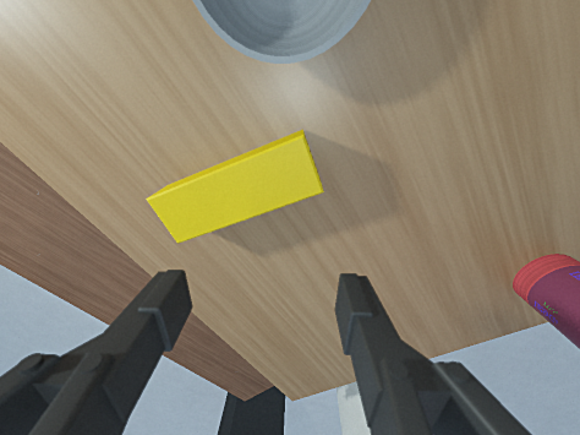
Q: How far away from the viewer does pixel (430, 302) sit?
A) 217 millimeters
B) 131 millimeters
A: A) 217 millimeters
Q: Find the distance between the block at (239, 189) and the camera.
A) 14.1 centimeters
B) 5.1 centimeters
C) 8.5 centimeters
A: A) 14.1 centimeters
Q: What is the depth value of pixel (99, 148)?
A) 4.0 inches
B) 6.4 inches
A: B) 6.4 inches
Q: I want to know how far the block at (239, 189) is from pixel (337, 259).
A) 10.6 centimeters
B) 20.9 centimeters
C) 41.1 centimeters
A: A) 10.6 centimeters
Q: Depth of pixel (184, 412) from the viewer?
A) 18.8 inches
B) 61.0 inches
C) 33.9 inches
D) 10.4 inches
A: B) 61.0 inches
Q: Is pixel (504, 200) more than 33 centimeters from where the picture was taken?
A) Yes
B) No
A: B) No
